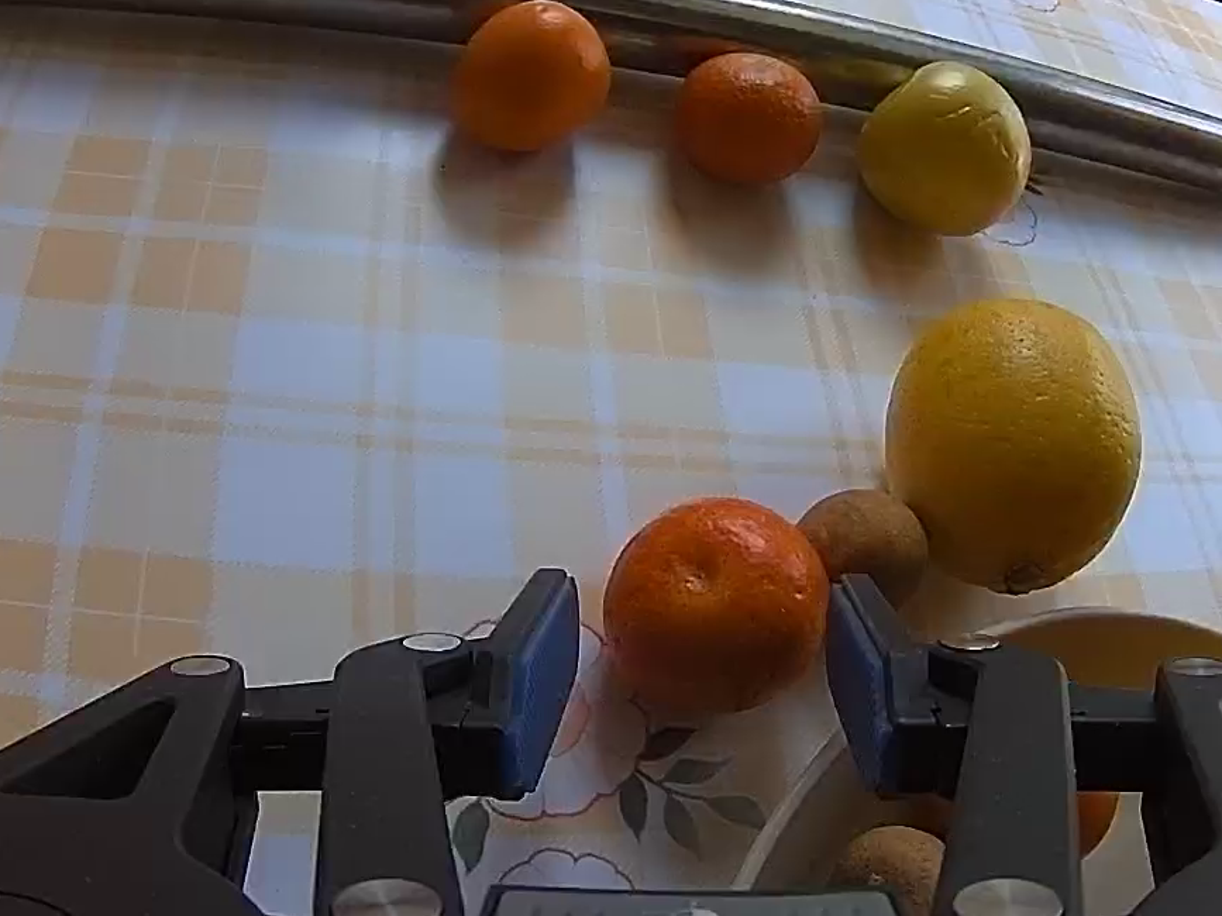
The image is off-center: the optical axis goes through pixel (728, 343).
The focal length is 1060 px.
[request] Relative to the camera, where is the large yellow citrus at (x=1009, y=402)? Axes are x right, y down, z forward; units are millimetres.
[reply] [60, 10, 196]
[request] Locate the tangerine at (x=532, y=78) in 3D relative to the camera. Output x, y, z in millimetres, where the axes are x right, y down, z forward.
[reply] [-38, -63, 238]
